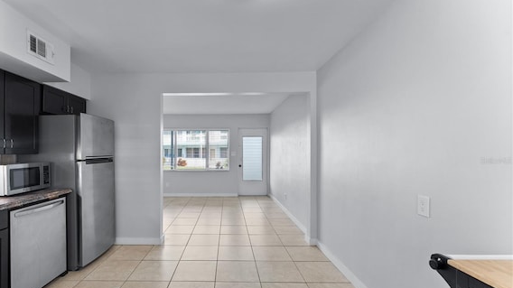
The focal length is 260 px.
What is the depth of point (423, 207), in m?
1.708
